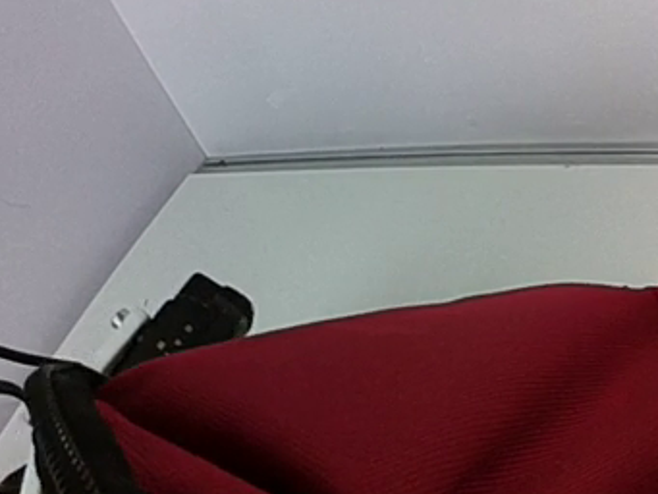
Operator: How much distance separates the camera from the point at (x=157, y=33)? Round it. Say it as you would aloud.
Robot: Seventy-five centimetres
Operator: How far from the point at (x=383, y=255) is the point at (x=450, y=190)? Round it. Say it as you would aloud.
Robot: Nine centimetres
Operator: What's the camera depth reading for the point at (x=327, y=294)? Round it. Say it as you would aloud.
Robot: Fifty-six centimetres
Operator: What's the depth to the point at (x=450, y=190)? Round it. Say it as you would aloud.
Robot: Fifty-nine centimetres
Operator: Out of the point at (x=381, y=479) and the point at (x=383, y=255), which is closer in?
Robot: The point at (x=381, y=479)
